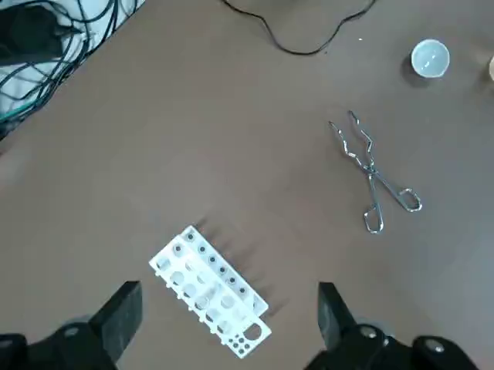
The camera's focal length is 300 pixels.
To grasp the small white dish near 429,54, what opening width is needed?
6.7 centimeters
